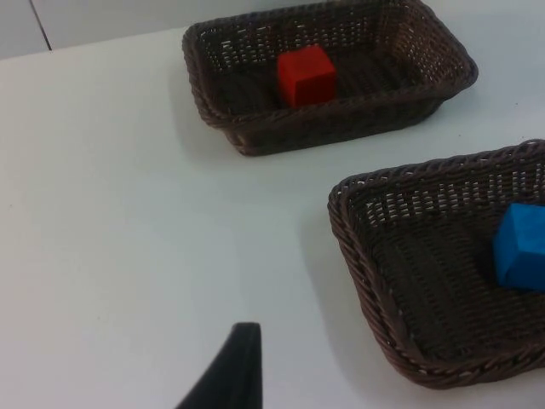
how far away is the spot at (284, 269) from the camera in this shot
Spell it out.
Forty-seven centimetres.
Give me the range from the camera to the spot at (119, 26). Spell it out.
Seventy-one centimetres.
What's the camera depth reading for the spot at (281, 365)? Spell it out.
Forty-one centimetres.
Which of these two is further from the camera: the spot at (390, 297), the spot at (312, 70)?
The spot at (312, 70).
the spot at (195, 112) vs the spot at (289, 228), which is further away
The spot at (195, 112).
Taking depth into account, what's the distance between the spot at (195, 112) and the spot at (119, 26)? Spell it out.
Twenty centimetres.
